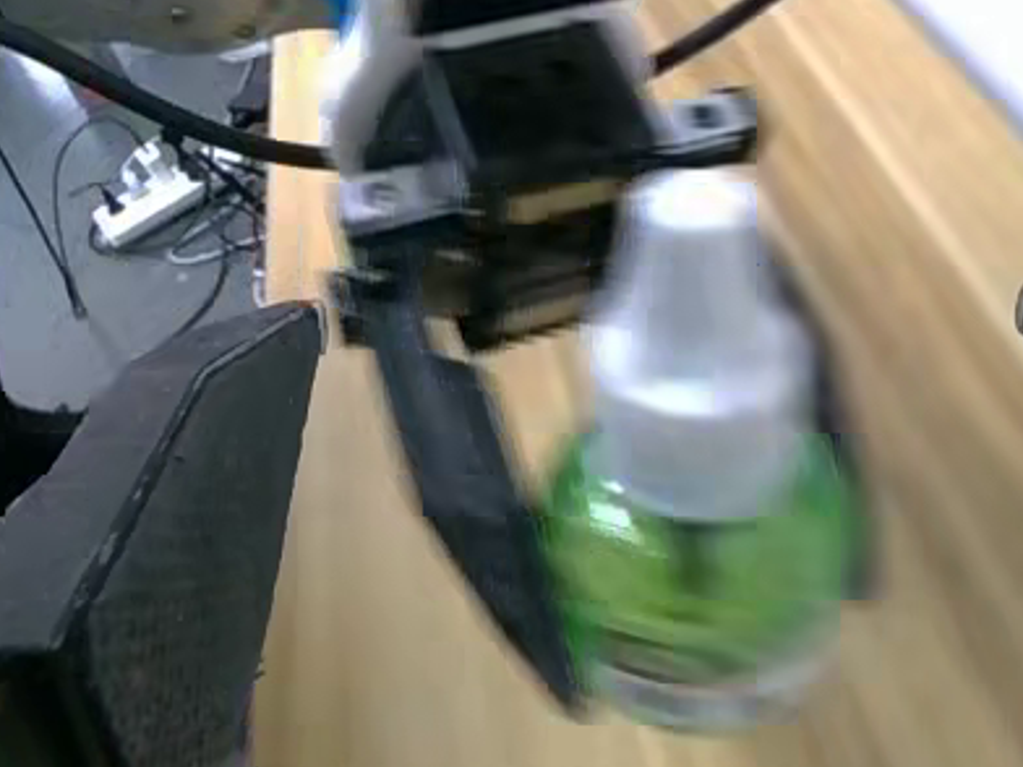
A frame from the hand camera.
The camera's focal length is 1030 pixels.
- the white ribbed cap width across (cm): 3
